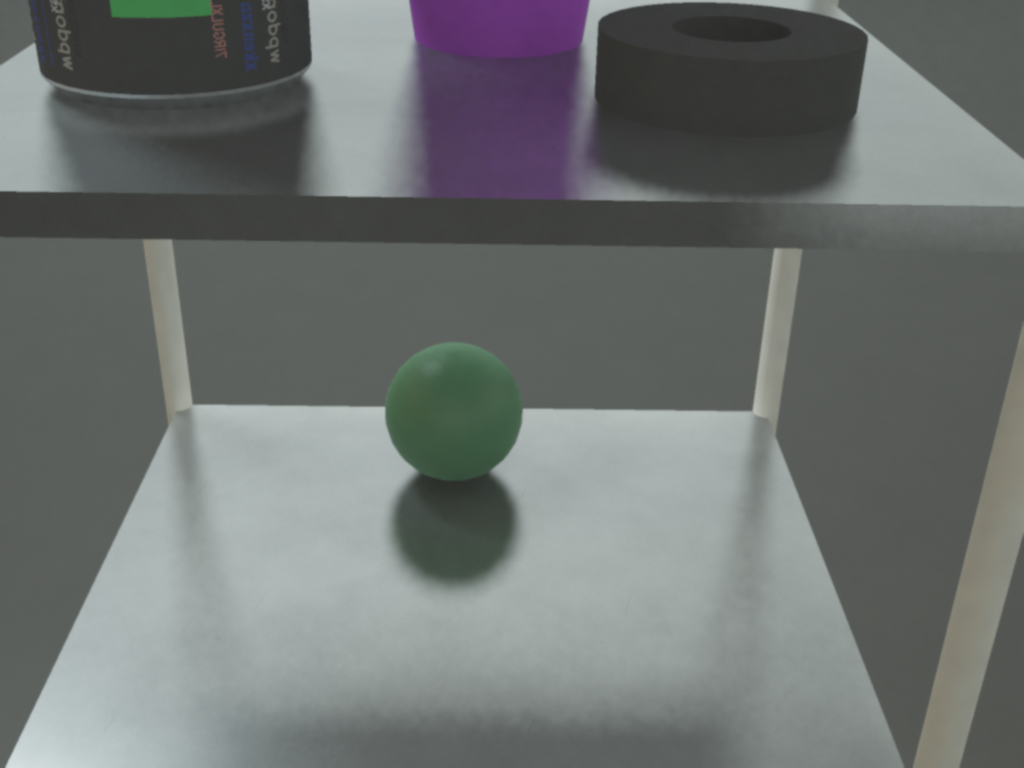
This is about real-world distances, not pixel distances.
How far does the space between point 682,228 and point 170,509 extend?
28.9cm

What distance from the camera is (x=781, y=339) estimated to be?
20.84 inches

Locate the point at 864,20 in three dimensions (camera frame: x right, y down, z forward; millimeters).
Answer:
(675, -696, 2286)

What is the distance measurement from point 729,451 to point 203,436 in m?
0.231

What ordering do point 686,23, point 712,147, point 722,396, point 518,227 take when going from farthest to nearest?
point 722,396 > point 686,23 > point 712,147 > point 518,227

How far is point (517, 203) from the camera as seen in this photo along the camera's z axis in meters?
0.256

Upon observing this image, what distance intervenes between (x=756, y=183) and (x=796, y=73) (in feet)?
0.139

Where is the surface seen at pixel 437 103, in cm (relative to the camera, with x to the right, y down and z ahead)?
(-2.0, -7.5, 32.0)

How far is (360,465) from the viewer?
19.96 inches

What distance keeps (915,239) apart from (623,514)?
0.237 meters

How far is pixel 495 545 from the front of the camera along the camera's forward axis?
0.459 m

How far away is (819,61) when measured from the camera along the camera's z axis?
293 millimetres

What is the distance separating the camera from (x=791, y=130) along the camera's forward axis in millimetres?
299

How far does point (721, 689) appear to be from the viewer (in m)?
0.392

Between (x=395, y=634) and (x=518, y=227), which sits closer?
(x=518, y=227)

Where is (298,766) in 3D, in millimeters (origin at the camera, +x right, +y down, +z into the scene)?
(-64, 115, 359)

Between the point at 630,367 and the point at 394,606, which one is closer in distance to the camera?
the point at 394,606

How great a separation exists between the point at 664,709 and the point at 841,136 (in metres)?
0.189

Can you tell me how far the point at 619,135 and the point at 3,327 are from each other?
0.898 m

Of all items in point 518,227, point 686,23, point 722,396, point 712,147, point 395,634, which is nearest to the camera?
point 518,227

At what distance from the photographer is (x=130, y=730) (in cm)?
37.1

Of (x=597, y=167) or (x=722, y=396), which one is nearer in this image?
(x=597, y=167)

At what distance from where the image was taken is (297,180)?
0.865ft
